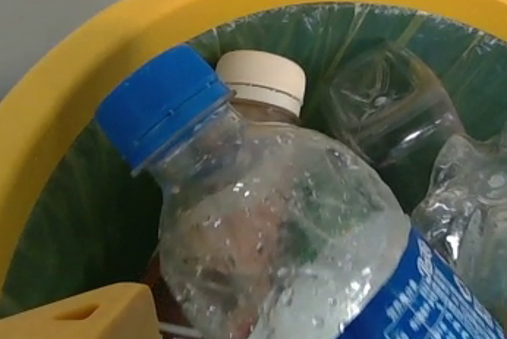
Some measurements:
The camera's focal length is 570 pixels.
In this image, the bin at pixel column 40, row 216 sits on the gripper's left.
In the gripper's forward direction, the gap from the tips to the bin at pixel column 40, row 216 measures 0.05 meters.
